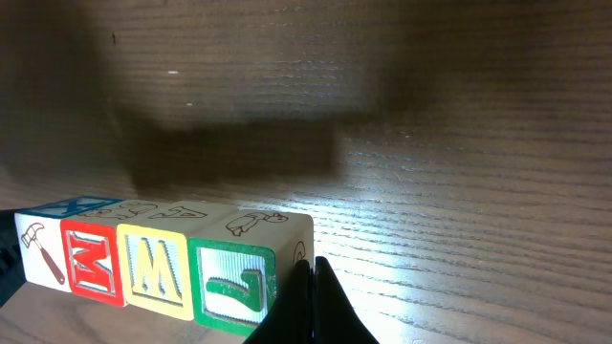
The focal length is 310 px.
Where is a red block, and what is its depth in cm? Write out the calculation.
Position in the image: (88, 238)
Endpoints: (87, 223), (97, 300)
Size in the image = √((97 − 87)² + (300 − 223)²) = 78 px
Actual size ≈ 2.9 cm
Distance from the camera = focal length × actual size ÷ size in the image = 310 × 2.9 ÷ 78 = 11.5 cm
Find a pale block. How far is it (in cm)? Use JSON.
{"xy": [247, 249], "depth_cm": 8.5}
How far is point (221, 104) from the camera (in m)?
0.152
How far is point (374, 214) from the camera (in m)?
0.146
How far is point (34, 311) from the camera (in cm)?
23.3
